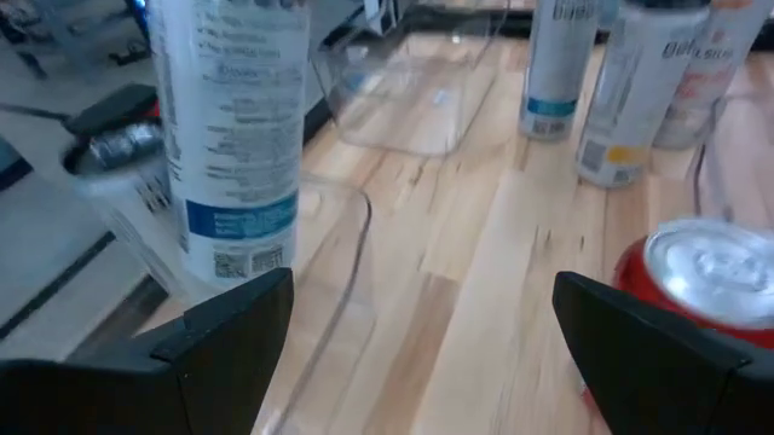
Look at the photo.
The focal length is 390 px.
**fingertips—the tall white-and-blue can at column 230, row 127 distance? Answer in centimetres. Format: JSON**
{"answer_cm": 10.2}

